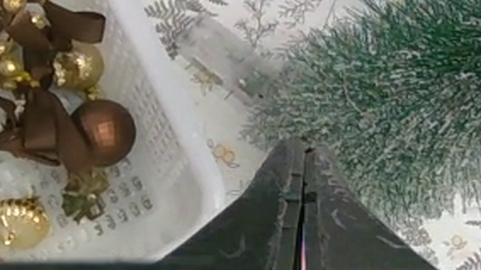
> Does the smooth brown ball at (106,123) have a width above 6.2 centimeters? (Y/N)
N
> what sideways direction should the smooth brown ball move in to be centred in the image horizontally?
right
